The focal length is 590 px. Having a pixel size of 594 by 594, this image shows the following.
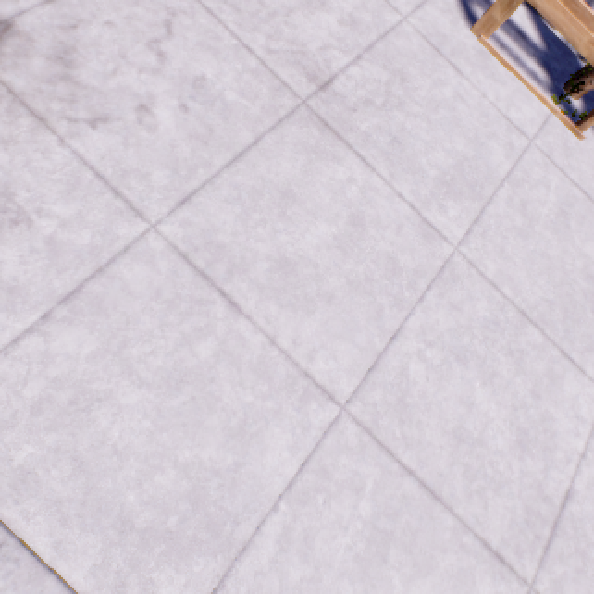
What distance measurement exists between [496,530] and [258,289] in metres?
1.65

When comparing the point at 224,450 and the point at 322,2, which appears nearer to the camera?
the point at 224,450

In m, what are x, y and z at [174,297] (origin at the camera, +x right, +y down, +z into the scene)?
(-0.56, -0.01, 2.72)

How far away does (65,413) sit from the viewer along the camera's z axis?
239cm

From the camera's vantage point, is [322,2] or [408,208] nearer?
[408,208]

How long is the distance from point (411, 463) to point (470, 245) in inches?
53.9

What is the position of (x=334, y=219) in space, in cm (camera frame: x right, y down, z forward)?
(20, -43, 321)

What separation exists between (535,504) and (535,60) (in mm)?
3261

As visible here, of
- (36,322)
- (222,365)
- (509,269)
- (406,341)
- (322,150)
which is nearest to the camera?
(36,322)

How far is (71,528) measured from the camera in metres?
2.28

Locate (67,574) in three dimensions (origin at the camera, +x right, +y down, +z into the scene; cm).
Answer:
(-83, 99, 223)

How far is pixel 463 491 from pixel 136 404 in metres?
1.64

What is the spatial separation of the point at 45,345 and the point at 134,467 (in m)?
0.61

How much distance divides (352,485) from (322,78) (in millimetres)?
2317

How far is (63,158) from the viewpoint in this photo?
8.91 ft

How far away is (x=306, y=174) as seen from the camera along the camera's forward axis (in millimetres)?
3236

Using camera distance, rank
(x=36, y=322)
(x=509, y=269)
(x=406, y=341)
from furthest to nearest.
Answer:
1. (x=509, y=269)
2. (x=406, y=341)
3. (x=36, y=322)

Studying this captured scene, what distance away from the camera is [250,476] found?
8.53ft

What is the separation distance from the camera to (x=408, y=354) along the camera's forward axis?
3117mm

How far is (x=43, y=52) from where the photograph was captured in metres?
2.85

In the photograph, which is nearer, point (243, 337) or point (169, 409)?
point (169, 409)

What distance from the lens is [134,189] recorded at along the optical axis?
280cm

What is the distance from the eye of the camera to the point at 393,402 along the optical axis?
2.99m
